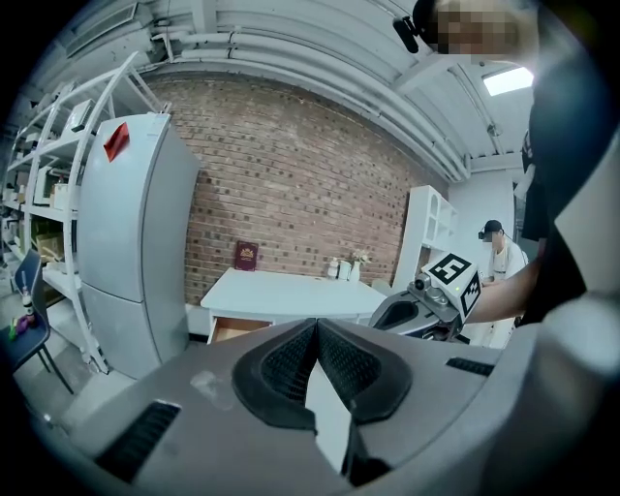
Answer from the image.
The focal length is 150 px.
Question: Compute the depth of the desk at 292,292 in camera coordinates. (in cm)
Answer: 89.2 centimetres

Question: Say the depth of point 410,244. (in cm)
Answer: 151.1 centimetres

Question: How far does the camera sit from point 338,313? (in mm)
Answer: 745 millimetres

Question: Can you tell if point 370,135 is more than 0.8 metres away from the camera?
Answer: yes

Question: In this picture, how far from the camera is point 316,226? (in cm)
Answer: 126.8 centimetres

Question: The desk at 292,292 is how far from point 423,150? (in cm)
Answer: 235.6 centimetres

